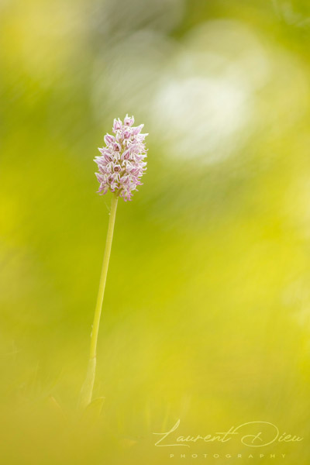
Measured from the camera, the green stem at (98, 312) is 54 cm away.
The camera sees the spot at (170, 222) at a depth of 72 cm.
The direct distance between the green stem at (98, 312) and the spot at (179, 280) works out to 17 cm.
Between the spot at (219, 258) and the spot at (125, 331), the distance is 15 cm.
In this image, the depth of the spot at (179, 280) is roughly 69 cm.
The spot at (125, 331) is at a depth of 65 cm.
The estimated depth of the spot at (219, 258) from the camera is 73 cm.
